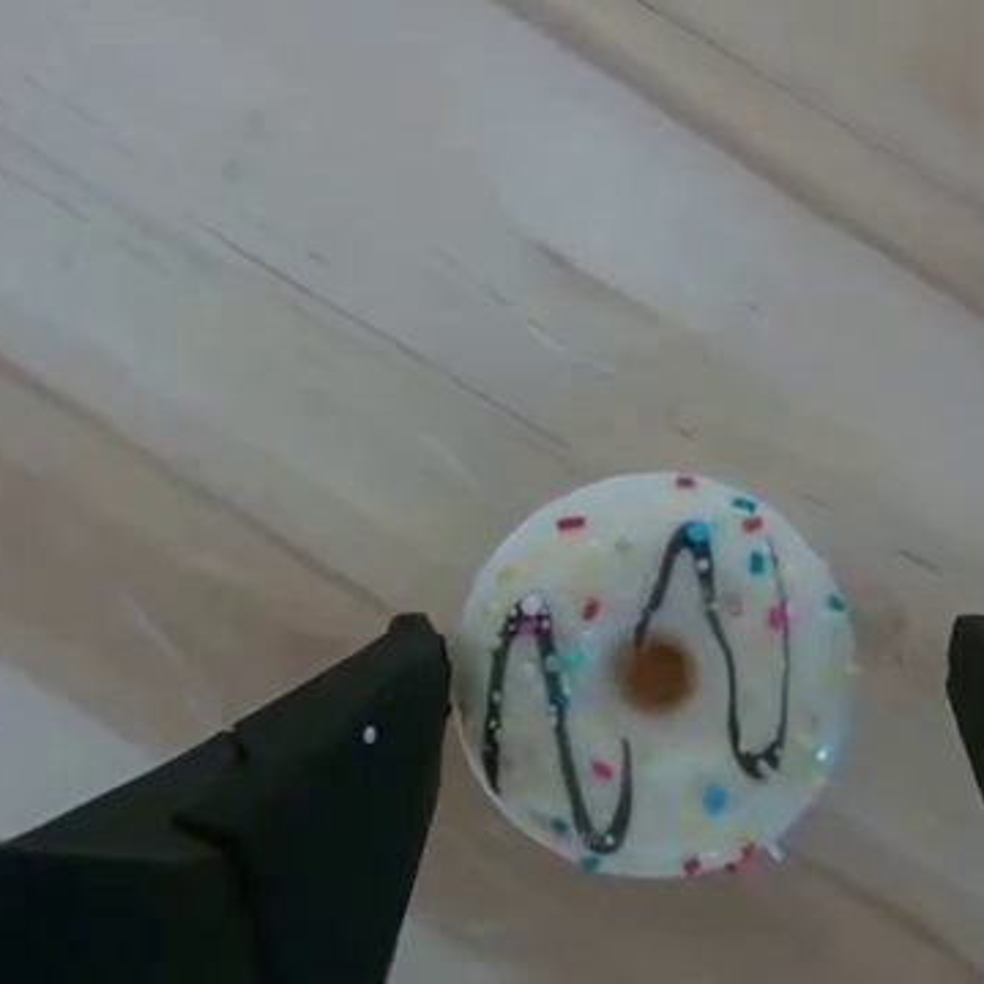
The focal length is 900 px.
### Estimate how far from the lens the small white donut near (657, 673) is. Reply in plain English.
The distance from the camera to the small white donut near (657, 673) is 4.1in.

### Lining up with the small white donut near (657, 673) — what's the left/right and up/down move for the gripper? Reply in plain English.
You point straight at the small white donut near (657, 673) after moving 0.2in to the left and 0.0in down.

